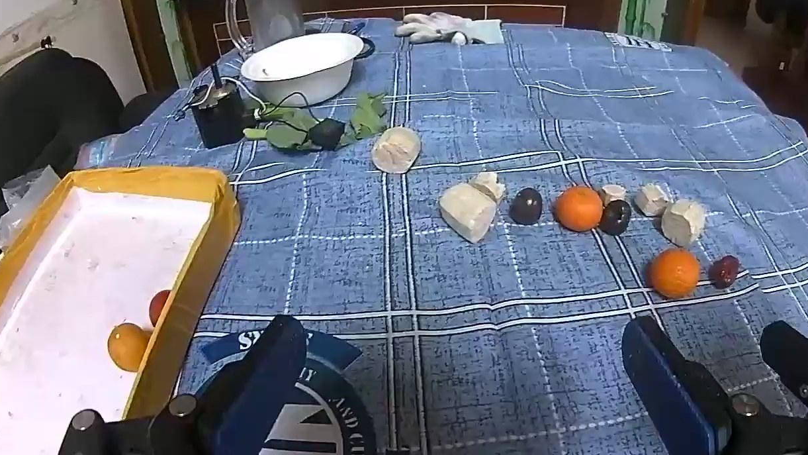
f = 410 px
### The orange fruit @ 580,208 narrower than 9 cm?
Yes.

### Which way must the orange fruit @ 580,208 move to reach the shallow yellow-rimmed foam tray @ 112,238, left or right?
Left.

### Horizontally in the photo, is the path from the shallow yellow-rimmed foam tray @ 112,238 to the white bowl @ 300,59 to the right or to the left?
Right.

